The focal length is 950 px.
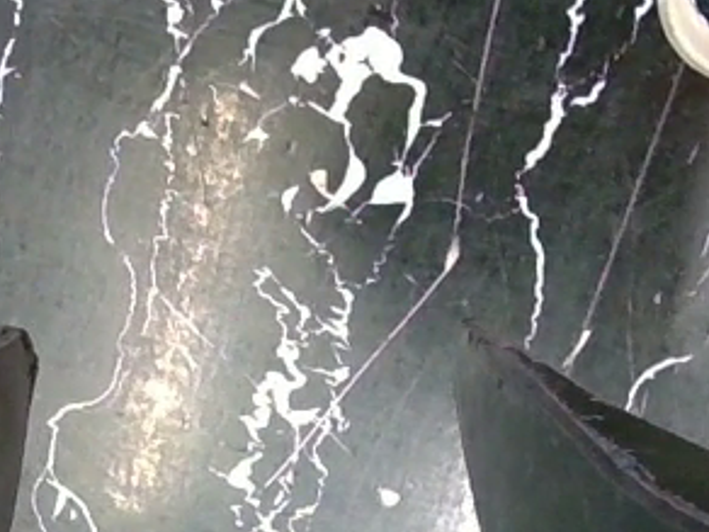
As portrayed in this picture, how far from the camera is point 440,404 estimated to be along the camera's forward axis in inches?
8.86

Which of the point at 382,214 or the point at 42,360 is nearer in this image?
the point at 382,214

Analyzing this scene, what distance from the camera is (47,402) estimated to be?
245mm

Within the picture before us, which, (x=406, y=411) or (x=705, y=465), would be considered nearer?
(x=705, y=465)

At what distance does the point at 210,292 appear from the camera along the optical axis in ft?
0.754

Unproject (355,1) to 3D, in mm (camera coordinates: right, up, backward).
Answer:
(0, 58, -209)

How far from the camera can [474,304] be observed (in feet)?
0.717

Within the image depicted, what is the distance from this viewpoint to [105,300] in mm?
236

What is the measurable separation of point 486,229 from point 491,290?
14 millimetres

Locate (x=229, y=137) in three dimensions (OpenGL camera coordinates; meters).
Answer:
(-0.029, 0.030, -0.221)

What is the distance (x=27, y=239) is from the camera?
23.6 cm

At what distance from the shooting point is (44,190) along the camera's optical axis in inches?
9.15

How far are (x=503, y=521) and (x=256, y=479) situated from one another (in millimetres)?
122

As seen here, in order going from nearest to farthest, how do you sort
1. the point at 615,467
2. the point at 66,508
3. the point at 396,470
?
the point at 615,467, the point at 396,470, the point at 66,508

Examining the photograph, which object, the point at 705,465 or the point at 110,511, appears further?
the point at 110,511

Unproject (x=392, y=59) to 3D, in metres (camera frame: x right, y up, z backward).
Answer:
(0.008, 0.046, -0.210)

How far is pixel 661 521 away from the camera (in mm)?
82

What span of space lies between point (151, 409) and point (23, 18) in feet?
0.337

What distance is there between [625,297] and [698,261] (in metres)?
0.017

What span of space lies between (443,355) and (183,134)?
80 mm

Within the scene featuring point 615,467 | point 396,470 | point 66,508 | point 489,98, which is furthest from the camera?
point 66,508

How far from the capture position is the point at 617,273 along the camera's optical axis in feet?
0.693

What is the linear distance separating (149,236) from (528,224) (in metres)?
0.090
